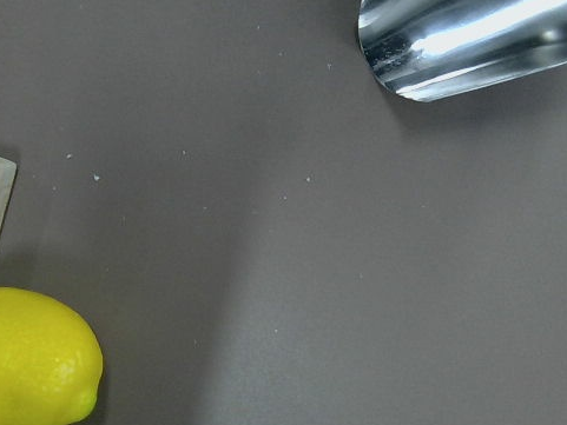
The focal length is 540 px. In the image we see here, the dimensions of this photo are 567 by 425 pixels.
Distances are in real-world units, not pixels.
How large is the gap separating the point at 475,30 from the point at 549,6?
0.120 ft

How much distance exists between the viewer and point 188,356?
0.316 metres

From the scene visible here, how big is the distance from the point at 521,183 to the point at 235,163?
0.158 meters

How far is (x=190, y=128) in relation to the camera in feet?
0.999

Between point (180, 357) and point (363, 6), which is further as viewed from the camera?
point (180, 357)

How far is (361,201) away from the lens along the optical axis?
0.994 ft

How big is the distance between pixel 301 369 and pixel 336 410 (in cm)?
3.1

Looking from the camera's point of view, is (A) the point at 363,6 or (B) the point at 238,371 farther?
(B) the point at 238,371

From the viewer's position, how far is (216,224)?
1.012 ft

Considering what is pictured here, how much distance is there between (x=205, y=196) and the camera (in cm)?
30.7

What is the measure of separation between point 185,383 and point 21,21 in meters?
0.225

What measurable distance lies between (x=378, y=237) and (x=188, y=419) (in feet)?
0.500

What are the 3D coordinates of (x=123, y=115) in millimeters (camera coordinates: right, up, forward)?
(-90, 54, 306)

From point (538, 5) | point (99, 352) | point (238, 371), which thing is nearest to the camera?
point (538, 5)

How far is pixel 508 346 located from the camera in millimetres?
305

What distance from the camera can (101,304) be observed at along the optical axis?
12.43 inches

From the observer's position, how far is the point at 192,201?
0.308 meters

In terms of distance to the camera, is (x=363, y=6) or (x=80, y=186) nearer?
(x=363, y=6)

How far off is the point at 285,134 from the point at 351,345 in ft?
0.409

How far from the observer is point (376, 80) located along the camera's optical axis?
29.7 cm

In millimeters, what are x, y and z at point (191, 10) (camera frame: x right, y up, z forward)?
(-51, 112, 299)

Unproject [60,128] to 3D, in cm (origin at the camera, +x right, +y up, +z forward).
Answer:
(-12.6, 4.7, 30.8)

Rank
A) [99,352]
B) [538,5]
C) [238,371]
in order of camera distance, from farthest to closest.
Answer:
[238,371], [99,352], [538,5]
